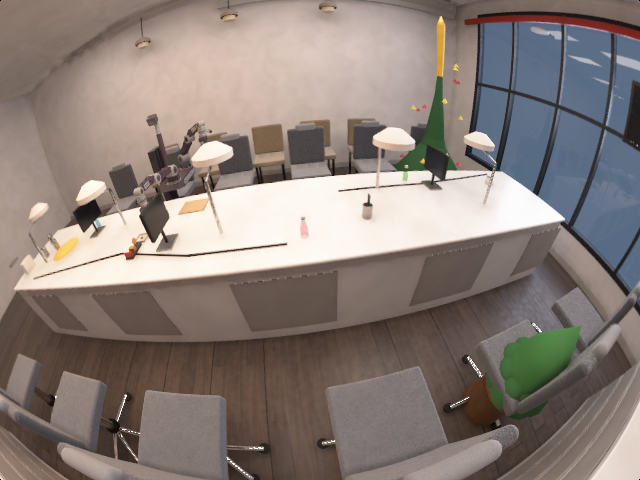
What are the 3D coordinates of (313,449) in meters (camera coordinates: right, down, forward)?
(-0.037, 1.193, 1.004)

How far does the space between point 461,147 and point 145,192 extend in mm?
6027

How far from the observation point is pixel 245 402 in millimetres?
1236

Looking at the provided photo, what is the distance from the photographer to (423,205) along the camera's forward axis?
1575mm

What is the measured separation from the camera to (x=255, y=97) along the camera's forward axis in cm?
318.1

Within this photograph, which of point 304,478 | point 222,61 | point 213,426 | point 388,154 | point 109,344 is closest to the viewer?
point 213,426

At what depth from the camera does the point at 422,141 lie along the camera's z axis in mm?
2678

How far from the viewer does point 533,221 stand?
1389 mm

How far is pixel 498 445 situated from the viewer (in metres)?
0.274

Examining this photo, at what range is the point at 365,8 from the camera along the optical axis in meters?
2.442

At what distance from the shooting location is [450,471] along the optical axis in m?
0.262

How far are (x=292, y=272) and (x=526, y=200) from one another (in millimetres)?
2196

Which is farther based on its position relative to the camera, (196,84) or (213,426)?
(196,84)

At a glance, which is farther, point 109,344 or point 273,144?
point 273,144

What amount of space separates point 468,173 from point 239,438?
293.0 centimetres

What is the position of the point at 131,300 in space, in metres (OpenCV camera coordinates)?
(-1.237, 0.397, 1.205)

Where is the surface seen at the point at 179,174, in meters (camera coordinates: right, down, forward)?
(-1.388, -0.647, 2.038)

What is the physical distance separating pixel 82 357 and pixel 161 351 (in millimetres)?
1023

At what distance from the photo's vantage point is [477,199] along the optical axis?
1.646 metres

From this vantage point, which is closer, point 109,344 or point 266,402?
point 266,402

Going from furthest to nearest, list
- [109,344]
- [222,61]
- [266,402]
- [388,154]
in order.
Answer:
[388,154]
[222,61]
[109,344]
[266,402]

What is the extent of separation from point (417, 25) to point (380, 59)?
1.010m

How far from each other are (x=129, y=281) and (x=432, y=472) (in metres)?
1.579
